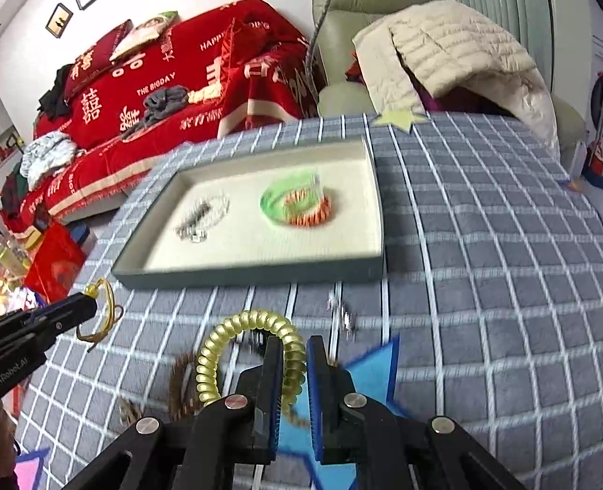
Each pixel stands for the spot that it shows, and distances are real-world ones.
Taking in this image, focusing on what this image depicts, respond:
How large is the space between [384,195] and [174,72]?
1.688 m

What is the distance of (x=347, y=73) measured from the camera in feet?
3.014

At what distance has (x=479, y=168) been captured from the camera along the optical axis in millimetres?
324

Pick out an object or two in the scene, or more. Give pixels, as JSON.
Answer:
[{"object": "gold coil hair tie", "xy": [249, 324]}]

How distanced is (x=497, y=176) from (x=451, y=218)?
0.405 feet

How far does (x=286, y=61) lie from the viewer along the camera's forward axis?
98.6cm

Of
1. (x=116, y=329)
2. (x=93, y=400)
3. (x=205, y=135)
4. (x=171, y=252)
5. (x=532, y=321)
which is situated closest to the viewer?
(x=532, y=321)

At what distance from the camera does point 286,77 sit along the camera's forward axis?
3.019ft

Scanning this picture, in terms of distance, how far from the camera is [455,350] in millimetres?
180

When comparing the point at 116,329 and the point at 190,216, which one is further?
the point at 190,216

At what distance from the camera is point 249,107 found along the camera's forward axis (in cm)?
92.6

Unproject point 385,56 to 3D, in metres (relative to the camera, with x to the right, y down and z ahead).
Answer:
(0.228, -0.517, 0.638)

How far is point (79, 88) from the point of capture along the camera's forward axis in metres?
1.416

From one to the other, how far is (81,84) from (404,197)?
2.303 metres

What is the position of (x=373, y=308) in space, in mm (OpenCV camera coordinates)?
(57, 50, 221)

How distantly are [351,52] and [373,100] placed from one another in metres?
0.544

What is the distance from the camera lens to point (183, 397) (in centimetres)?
19.3

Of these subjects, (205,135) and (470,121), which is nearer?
(470,121)
